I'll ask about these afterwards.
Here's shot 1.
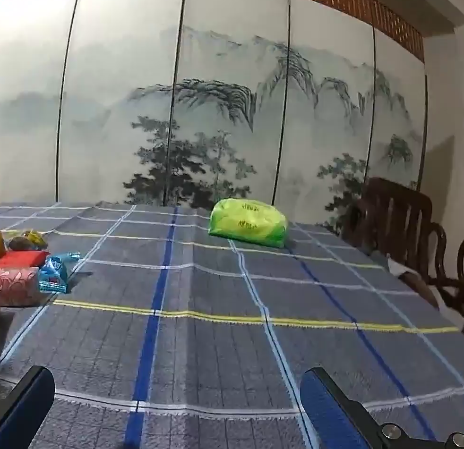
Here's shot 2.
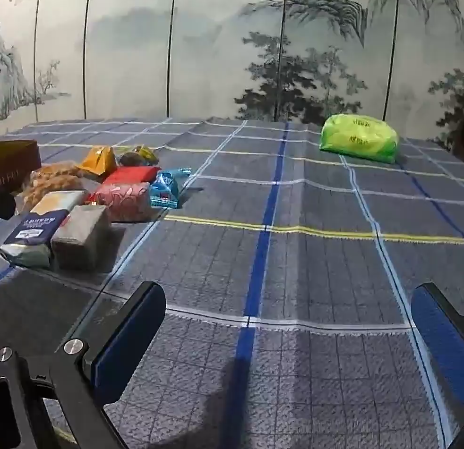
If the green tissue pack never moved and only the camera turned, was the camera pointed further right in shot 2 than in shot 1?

no

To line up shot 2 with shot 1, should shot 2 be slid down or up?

down

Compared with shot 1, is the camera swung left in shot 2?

yes

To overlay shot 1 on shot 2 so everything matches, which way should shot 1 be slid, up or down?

up

